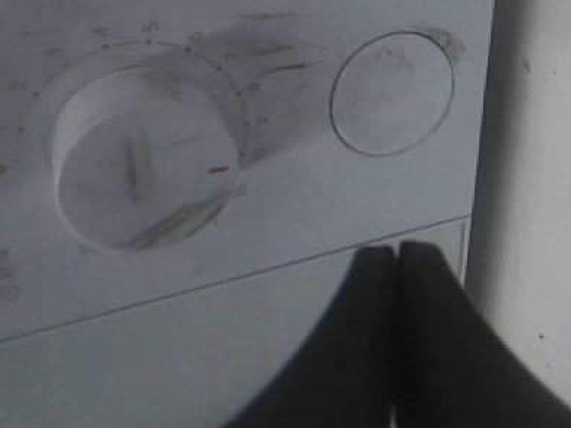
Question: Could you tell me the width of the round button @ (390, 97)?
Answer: About 34mm.

